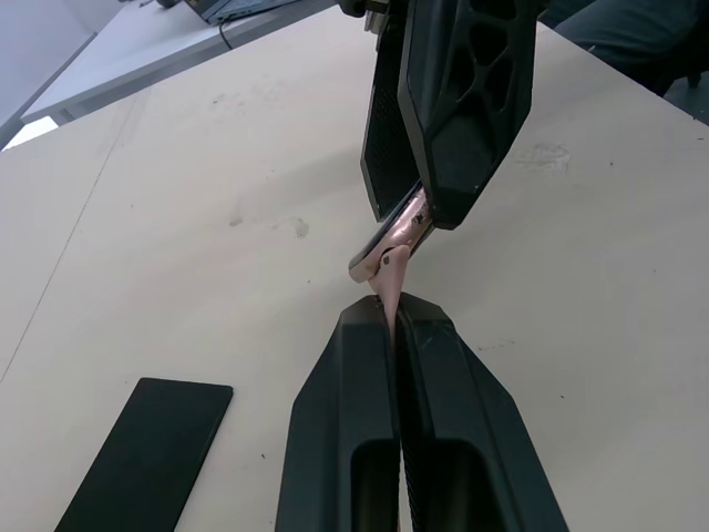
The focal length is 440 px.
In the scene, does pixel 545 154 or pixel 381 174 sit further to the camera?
pixel 545 154

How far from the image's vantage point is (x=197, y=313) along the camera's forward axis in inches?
9.35

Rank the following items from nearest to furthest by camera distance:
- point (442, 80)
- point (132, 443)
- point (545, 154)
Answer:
1. point (442, 80)
2. point (132, 443)
3. point (545, 154)

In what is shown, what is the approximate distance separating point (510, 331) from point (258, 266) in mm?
141

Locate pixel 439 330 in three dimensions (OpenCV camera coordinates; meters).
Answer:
(0.014, 0.011, 0.075)

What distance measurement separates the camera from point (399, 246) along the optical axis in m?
0.09

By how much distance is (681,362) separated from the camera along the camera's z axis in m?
0.14

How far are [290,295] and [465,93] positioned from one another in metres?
0.15

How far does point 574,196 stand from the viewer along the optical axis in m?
0.20

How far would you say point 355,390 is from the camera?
0.06 metres

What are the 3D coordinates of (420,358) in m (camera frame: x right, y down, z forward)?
(0.010, 0.014, 0.069)

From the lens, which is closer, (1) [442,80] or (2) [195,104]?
(1) [442,80]

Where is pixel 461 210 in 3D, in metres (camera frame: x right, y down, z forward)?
(0.023, -0.012, 0.092)

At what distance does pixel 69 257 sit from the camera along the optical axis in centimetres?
33.5

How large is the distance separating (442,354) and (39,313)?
32.1 cm

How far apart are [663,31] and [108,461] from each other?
93.9 cm

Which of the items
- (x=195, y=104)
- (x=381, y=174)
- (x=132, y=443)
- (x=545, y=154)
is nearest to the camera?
(x=381, y=174)

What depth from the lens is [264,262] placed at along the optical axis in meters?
0.25

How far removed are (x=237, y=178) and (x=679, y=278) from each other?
0.28 m

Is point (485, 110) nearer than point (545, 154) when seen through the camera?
Yes

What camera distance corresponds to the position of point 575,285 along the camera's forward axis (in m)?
0.17

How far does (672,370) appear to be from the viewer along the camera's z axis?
0.14 m

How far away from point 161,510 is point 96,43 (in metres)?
1.20
